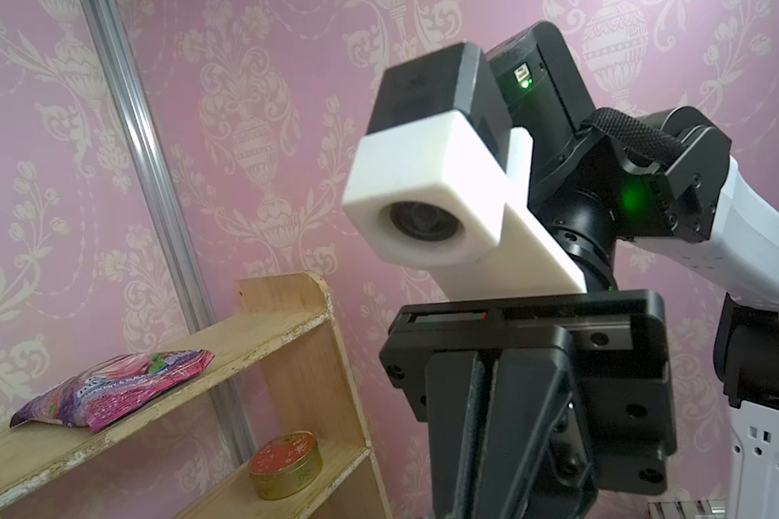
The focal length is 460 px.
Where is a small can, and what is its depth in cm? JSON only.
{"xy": [284, 464], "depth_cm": 63.8}
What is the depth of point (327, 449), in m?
0.719
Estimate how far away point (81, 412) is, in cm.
42.0
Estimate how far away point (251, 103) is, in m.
0.724
